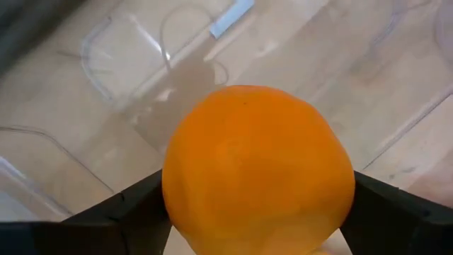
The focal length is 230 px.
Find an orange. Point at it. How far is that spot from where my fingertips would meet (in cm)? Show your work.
Where the fingertips would meet: pixel (249, 169), depth ≈ 11.0 cm
Orange: pixel (257, 170), depth ≈ 6.7 cm
Forward = object depth - fingertip depth = 6.7 - 11.0 = -4.3 cm
Right of the fingertips ≈ -0.2 cm
Down from the fingertips ≈ -0.7 cm
Straight-line distance = √(forward² + right² + down²) = √((-4.3)² + (-0.2)² + (-0.7)²) = 4.4 cm
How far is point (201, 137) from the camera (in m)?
0.072
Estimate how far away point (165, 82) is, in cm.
16.6
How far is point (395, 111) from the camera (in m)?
0.199
